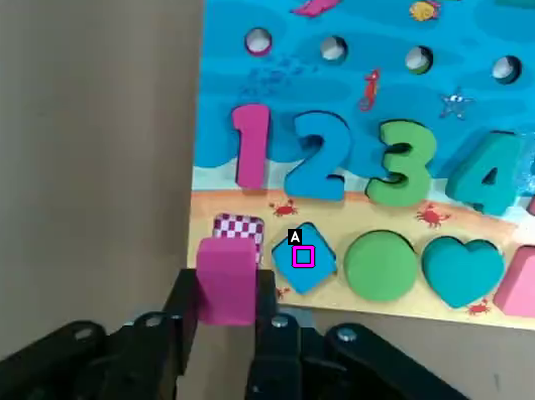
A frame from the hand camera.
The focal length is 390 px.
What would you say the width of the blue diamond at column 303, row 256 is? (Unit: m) 0.026
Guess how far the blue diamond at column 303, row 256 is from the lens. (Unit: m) 0.177
